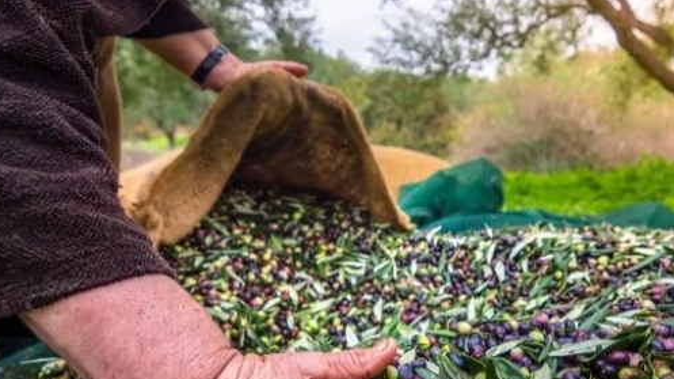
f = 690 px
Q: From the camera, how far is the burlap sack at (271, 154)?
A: 4.3 ft
